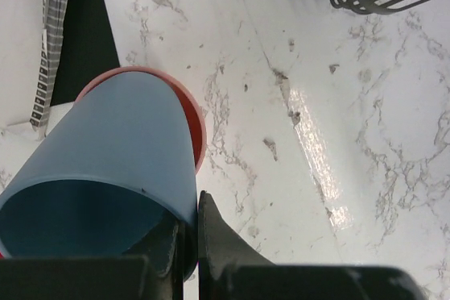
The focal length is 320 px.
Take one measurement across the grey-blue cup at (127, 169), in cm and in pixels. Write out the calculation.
Actual span ≈ 6.3 cm
Endpoints: (28, 159), (195, 177)
Apparent span = √((195 - 28)² + (177 - 159)²) = 168 px
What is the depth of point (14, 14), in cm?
29.5
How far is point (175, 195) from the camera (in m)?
0.109
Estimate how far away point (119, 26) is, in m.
0.304
